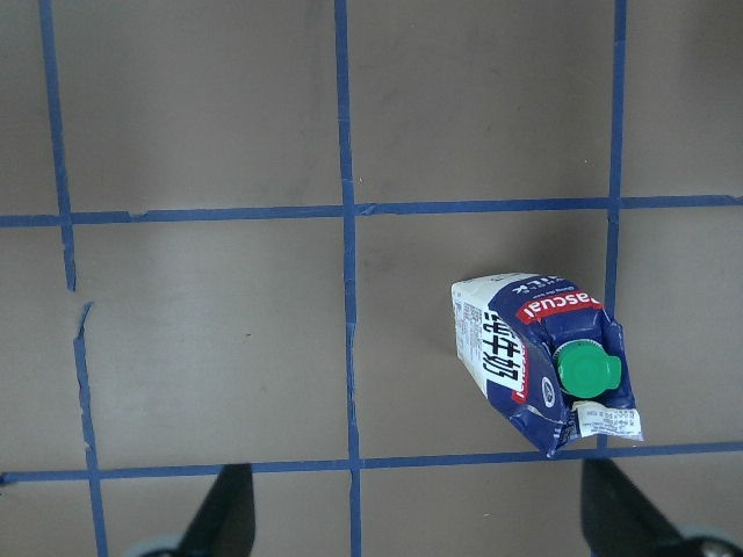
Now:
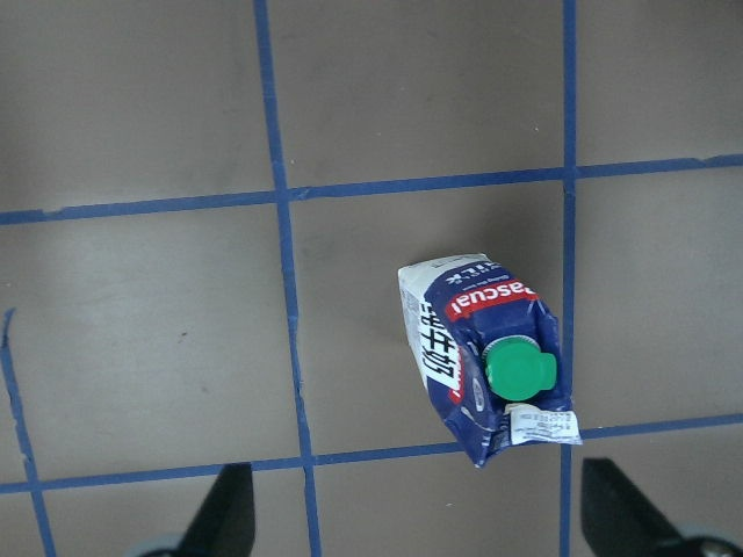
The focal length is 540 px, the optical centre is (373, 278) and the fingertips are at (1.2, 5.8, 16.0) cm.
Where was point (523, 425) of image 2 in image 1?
[590, 420]
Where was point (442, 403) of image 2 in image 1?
[505, 403]
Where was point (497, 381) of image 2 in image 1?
[568, 379]
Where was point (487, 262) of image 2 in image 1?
[549, 276]
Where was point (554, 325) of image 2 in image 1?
[619, 332]
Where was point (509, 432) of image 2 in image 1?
[577, 426]
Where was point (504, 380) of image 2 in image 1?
[574, 379]
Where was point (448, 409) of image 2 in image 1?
[512, 408]
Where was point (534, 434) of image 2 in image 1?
[601, 428]
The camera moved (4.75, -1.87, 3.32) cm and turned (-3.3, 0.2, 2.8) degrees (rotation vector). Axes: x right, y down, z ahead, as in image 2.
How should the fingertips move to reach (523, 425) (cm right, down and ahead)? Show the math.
Same point in image 1: (590, 420)
Lens distortion: small
Corrected for the turn = (590, 420) rotated by (3.3, -0.2, -2.8) degrees = (591, 377)
Shift in x = 591 - 523 = 68 px
Pixels from centre = 591 - 373 = 218 px
Depth = (focal length * move right - pixels from centre * move ahead) / shift = (540 * 4.75 - 218 * 3.32) / 68 = (2565 - 723.76) / 68 = 1841.24 / 68 = 27.1 cm
Right of the camera = (x - centre x) * depth / focal length = (523 - 373) * 27.1 / 540 = 7.5 cm
Down from the camera = (y - centre y) * depth / focal length = (425 - 278) * 27.1 / 540 = 7.4 cm
Offset = (right, down, depth) - fingertips = (7.5, 7.4, 27.1) - (1.2, 5.8, 16.0) = (6.3, 1.6, 11.1) cm
If I closed now, would that point be between the fingertips? no
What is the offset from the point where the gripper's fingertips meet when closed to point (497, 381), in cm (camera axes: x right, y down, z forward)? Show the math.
Same point in image 1: (568, 379)
Lens distortion: small
Corrected for the turn = (568, 379) rotated by (3.3, -0.2, -2.8) degrees = (568, 338)
Shift in x = 568 - 497 = 71 px
Pixels from centre = 568 - 373 = 195 px
Depth = (focal length * move right - pixels from centre * move ahead) / shift = (540 * 4.75 - 195 * 3.32) / 71 = (2565 - 647.4) / 71 = 1917.6 / 71 = 27.0 cm
Right of the camera = (x - centre x) * depth / focal length = (497 - 373) * 27.0 / 540 = 6.2 cm
Down from the camera = (y - centre y) * depth / focal length = (381 - 278) * 27.0 / 540 = 5.2 cm
Offset = (right, down, depth) - fingertips = (6.2, 5.2, 27.0) - (1.2, 5.8, 16.0) = (5.0, -0.6, 11.0) cm
If I closed now, would that point be between the fingertips? no
